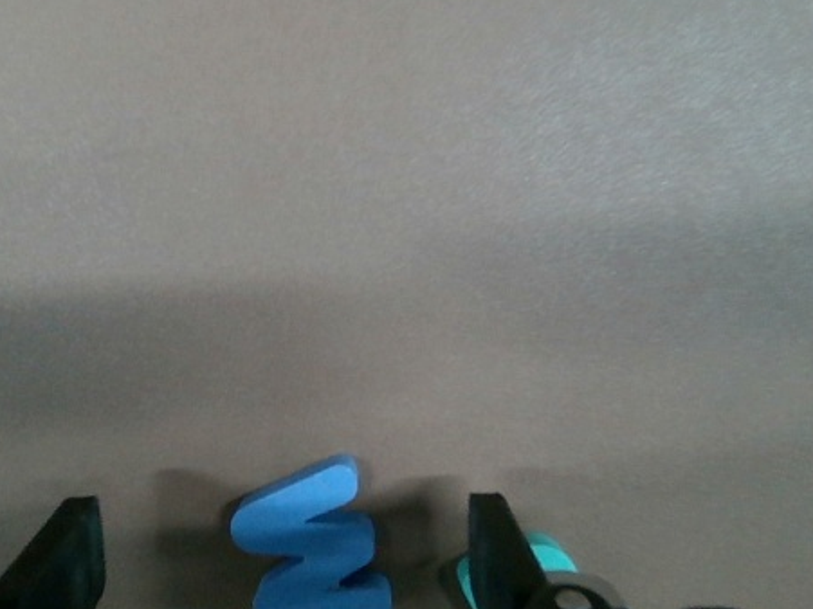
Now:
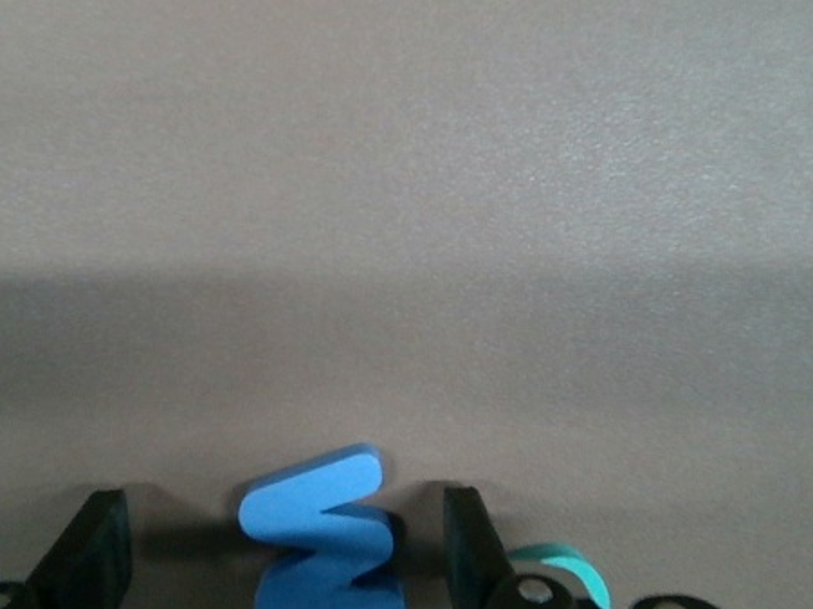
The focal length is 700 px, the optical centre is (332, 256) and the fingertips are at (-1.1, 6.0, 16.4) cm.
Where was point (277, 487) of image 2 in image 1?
[263, 500]
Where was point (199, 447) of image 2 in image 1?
[190, 449]
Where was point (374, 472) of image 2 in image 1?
[351, 482]
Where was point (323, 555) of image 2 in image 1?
[311, 561]
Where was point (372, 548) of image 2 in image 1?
[355, 551]
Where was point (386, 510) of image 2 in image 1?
[371, 512]
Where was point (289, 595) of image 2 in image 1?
[283, 599]
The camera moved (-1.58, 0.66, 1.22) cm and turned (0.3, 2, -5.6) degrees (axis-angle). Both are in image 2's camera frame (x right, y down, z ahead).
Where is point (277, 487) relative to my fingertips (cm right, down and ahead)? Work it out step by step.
Same point in image 1: (263, 500)
Lens distortion: small
Corrected for the turn = (263, 500) rotated by (-0.3, -2, 5.6) degrees = (214, 496)
Parallax in x = 214 − 277 = -63 px
Pixels from centre = 214 − 332 = -118 px
Depth = (focal length × move right − pixels from centre × move ahead) ÷ parallax = (700 × (-1.58) − (-118) × 1.22) ÷ (-63) = (-1106 − (-143.96)) ÷ (-63) = -962.04 ÷ (-63) = 15.3 cm
Right of the camera = (x − centre x) × depth ÷ focal length = (277 − 332) × 15.3 ÷ 700 = -1.2 cm
Down from the camera = (y − centre y) × depth ÷ focal length = (487 − 256) × 15.3 ÷ 700 = 5.0 cm
Offset = (right, down, depth) − fingertips = (-1.2, 5.0, 15.3) − (-1.1, 6.0, 16.4) = (-0.1, -1.0, -1.1) cm
Between the fingers? maybe
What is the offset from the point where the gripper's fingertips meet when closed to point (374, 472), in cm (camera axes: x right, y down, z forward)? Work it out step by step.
Same point in image 1: (351, 482)
Lens distortion: small
Corrected for the turn = (351, 482) rotated by (-0.3, -2, 5.6) degrees = (304, 486)
Parallax in x = 304 − 374 = -70 px
Pixels from centre = 304 − 332 = -28 px
Depth = (focal length × move right − pixels from centre × move ahead) ÷ parallax = (700 × (-1.58) − (-28) × 1.22) ÷ (-70) = (-1106 − (-34.16)) ÷ (-70) = -1071.84 ÷ (-70) = 15.3 cm
Right of the camera = (x − centre x) × depth ÷ focal length = (374 − 332) × 15.3 ÷ 700 = 0.9 cm
Down from the camera = (y − centre y) × depth ÷ focal length = (472 − 256) × 15.3 ÷ 700 = 4.7 cm
Offset = (right, down, depth) − fingertips = (0.9, 4.7, 15.3) − (-1.1, 6.0, 16.4) = (2.0, -1.3, -1.1) cm
Between the fingers? maybe
